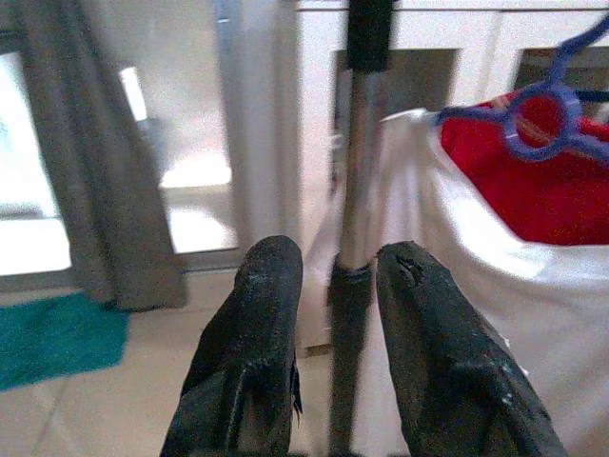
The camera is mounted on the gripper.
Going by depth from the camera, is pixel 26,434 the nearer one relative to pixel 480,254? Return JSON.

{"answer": false}

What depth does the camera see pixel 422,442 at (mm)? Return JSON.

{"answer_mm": 68}

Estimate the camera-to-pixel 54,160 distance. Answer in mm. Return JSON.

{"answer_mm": 888}

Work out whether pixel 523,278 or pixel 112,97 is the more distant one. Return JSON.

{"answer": "pixel 112,97"}

